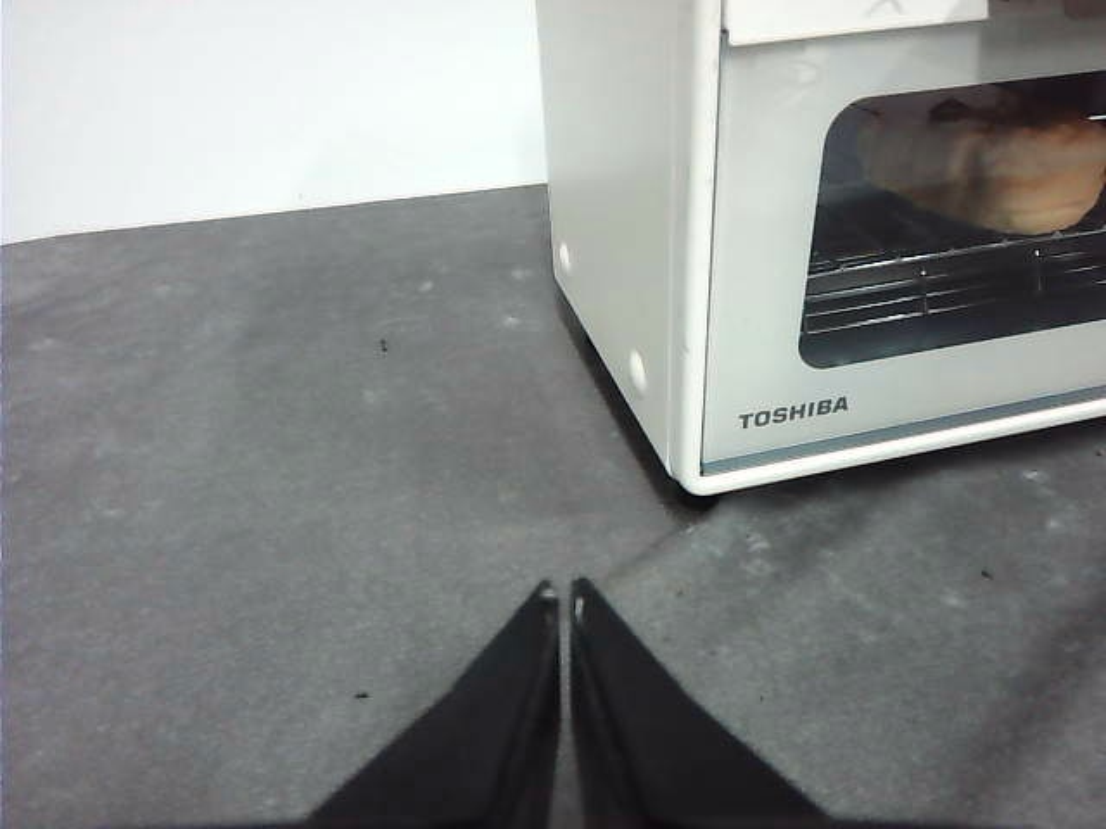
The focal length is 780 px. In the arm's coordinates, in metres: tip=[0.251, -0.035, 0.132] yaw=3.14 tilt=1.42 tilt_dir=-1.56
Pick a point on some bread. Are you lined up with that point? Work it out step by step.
Bread: pixel (1015, 164)
Spot straight below the gripper: below the picture
Offset right in the picture ≈ 0.164 m
Offset up in the picture ≈ 0.188 m
Picture right, in the arm's axes = (cos(yaw), sin(yaw)) = (cos(3.14), sin(3.14)) = (-1.000, 0.002)
Picture up, in the arm's axes = (-sin(yaw), cos(yaw)) = (-0.002, -1.000)
Move = offset right × picture right + offset up × picture up = 0.164 × (-1.000, 0.002) + 0.188 × (-0.002, -1.000) = (-0.164, -0.188) m
New position = tip + move = (0.251, -0.035) + (-0.164, -0.188) = (0.087, -0.223) m
Length of the move = √((-0.164)² + (-0.188)²) = 0.249 m
Lined up (within 0.02 m)? 0.249 ≥ 0.02, so no
